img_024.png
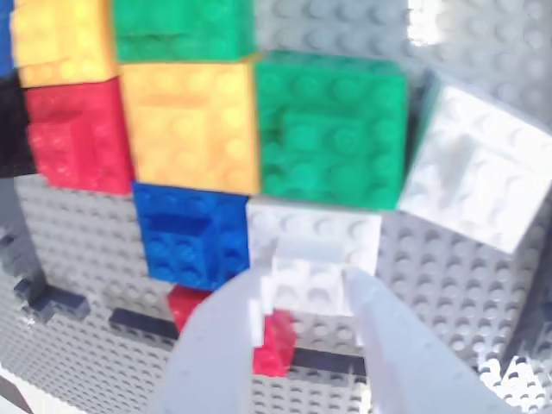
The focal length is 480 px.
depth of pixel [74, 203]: around 15.7 centimetres
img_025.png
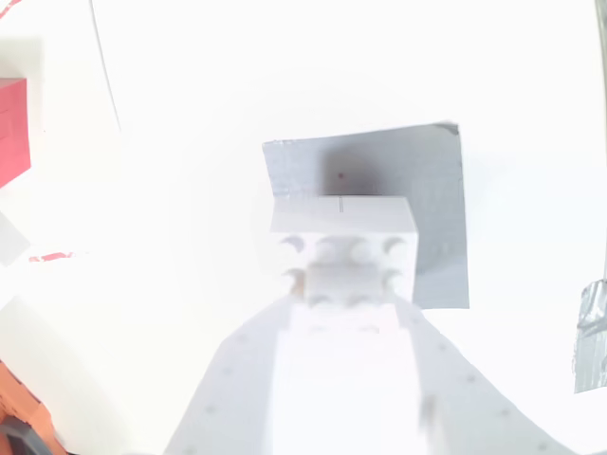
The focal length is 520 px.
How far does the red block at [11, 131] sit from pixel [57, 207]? around 3.4 centimetres
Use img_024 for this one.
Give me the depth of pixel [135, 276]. around 16.6 centimetres
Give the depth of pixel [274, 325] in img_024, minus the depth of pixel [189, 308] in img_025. -2.9 centimetres
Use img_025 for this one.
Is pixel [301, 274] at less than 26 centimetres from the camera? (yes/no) yes
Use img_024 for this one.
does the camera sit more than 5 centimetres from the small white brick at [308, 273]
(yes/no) yes
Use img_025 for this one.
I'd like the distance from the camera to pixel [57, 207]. around 15.8 centimetres
